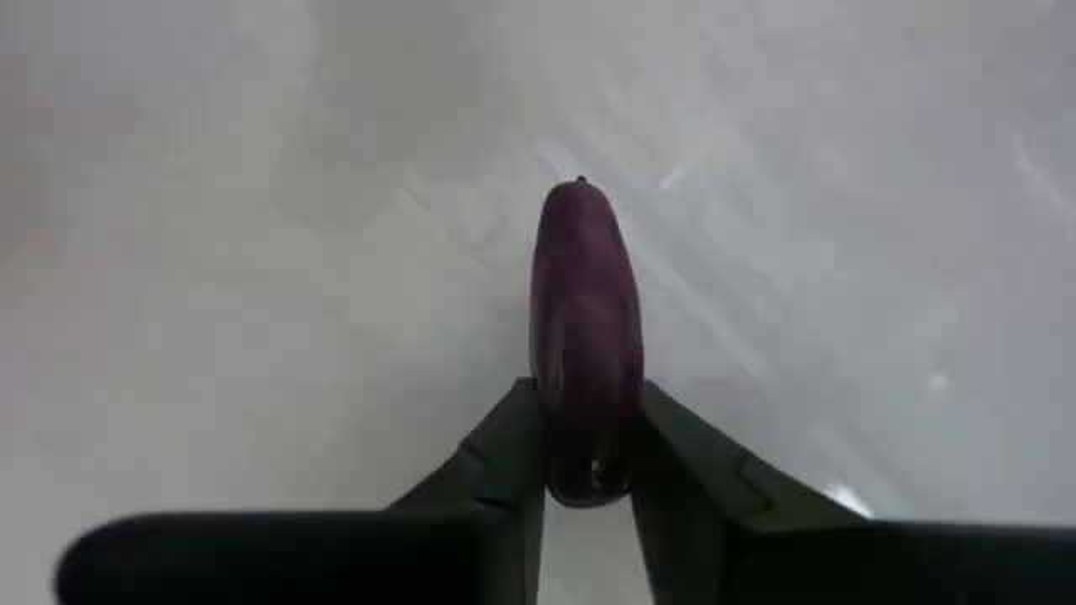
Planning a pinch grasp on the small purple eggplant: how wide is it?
0.018 m

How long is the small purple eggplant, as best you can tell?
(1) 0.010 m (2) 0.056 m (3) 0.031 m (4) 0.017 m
2

